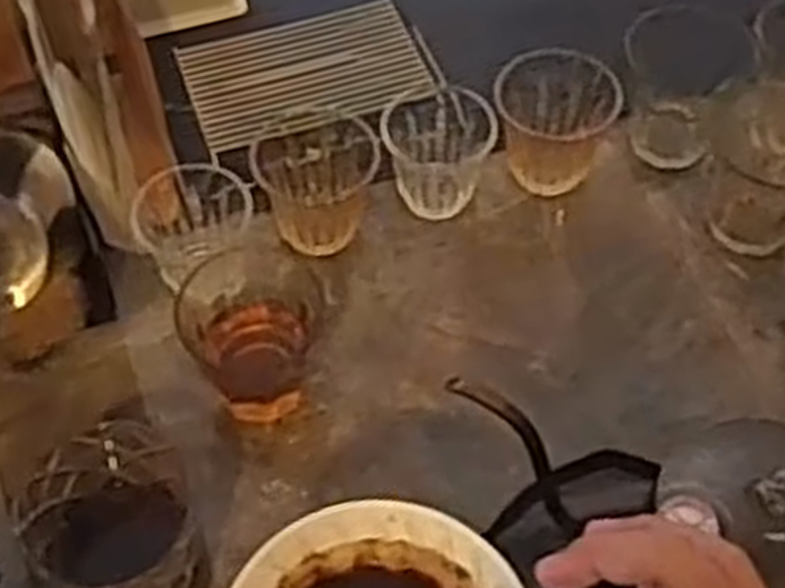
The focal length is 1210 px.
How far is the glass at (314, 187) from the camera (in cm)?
74.3
